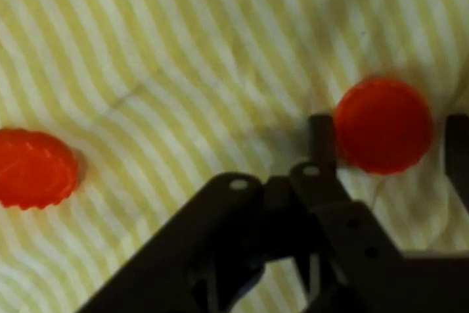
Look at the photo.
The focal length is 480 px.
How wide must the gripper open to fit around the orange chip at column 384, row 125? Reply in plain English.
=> Just about 3.2 centimeters.
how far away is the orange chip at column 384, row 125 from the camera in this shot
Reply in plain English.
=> I'd estimate 15.0 centimeters.
